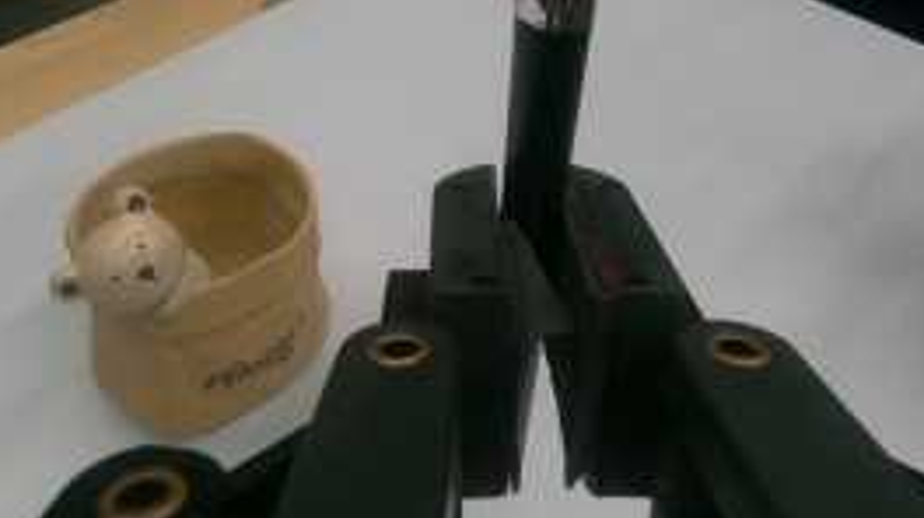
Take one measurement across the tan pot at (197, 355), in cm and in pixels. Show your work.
True span ≈ 9.4 cm
Edge pixels: (143, 155), (261, 401)
Apparent span = √((261 - 143)² + (401 - 155)²) = 273 px
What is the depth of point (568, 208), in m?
0.101
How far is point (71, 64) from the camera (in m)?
0.435
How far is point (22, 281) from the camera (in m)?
0.307
